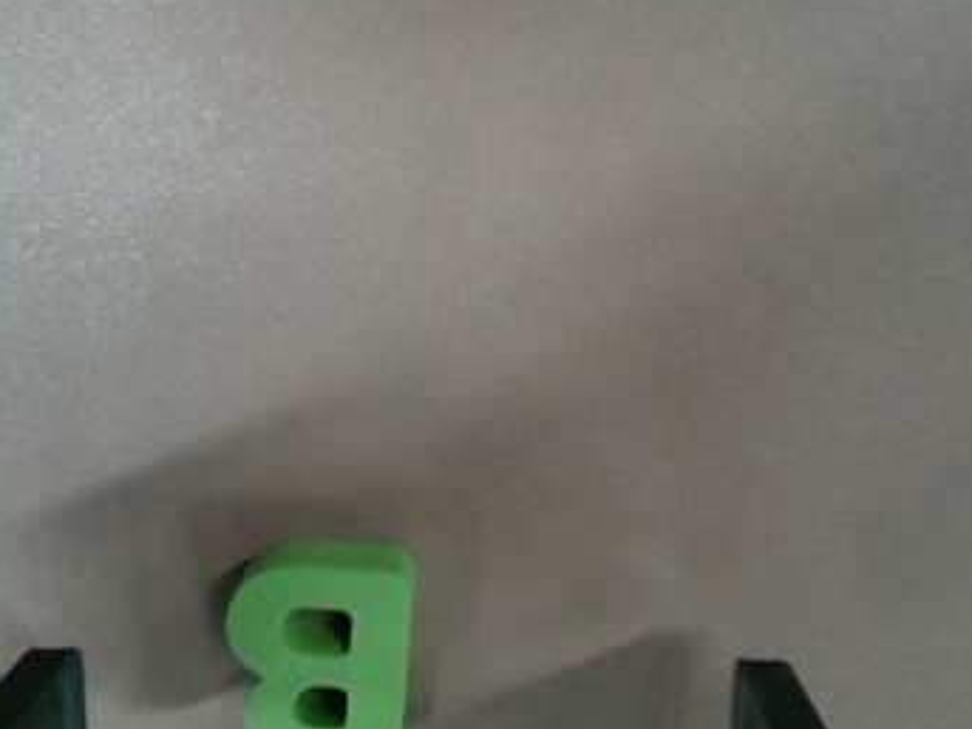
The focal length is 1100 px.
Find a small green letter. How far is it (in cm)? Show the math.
Pixel: (321, 611)
Edges: (230, 647), (406, 660)
Apparent span = sqrt((406 - 230)^2 + (660 - 647)^2) = 176 px
True span ≈ 2.4 cm
Distance = focal length * true span / apparent span = 1100 * 2.4 / 176 = 15.0 cm
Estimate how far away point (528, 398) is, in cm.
15.2
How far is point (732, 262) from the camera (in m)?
0.15
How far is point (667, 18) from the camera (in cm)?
14.0
